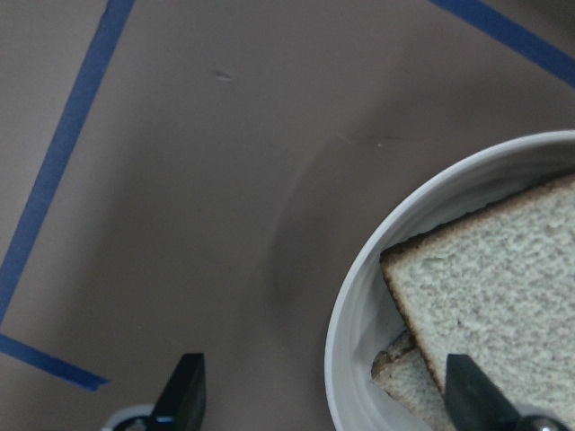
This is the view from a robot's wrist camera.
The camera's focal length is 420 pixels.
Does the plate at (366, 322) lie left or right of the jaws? Right, judging by the image.
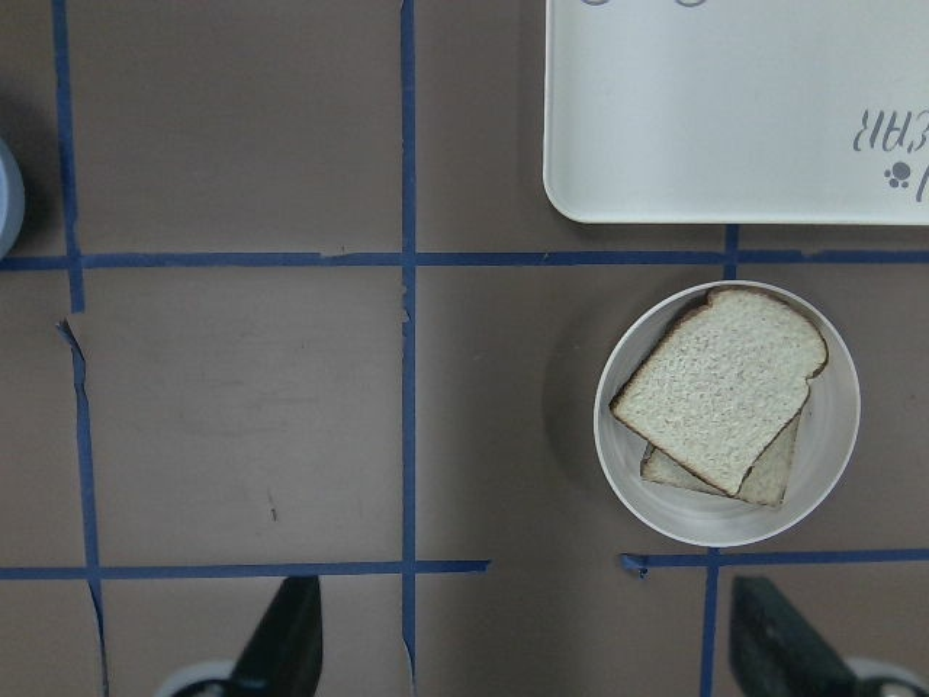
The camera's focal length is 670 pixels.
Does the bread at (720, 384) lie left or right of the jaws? Right, judging by the image.
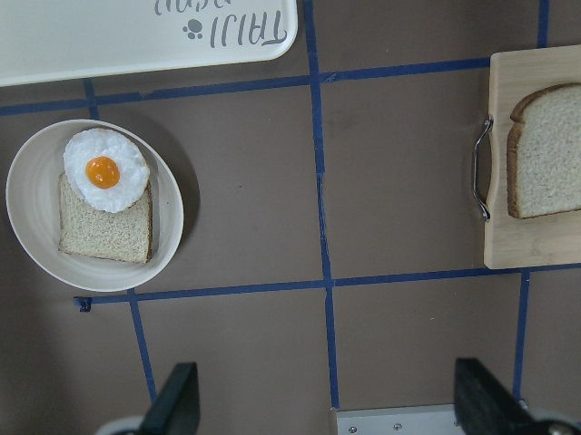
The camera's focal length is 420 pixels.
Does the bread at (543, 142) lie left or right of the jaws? Right, judging by the image.
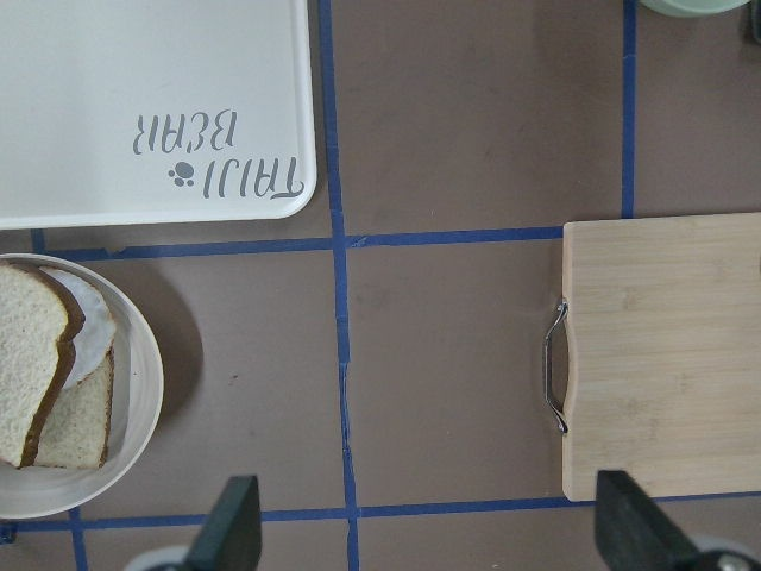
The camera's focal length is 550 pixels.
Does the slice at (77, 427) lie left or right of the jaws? Left, judging by the image.
